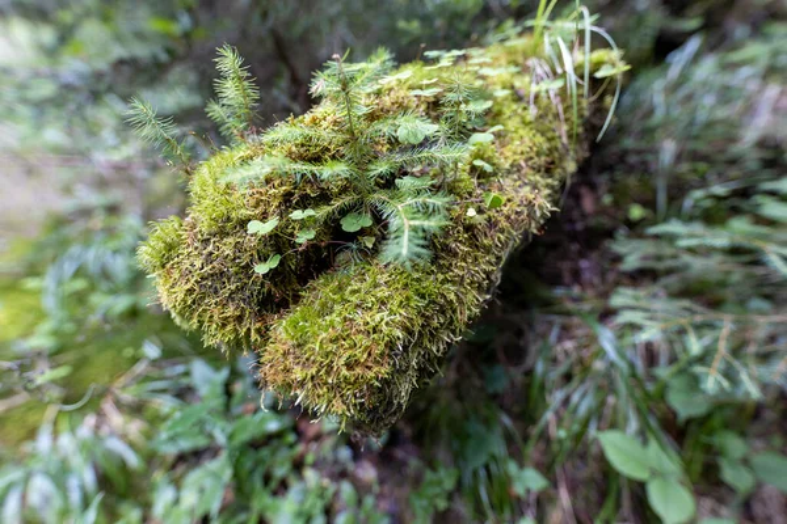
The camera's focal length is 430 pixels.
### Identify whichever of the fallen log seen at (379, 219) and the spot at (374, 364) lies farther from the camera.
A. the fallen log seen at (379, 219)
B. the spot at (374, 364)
A

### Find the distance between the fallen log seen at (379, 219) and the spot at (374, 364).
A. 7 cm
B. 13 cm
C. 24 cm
B

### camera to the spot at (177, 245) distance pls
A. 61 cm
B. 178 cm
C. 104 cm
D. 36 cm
D

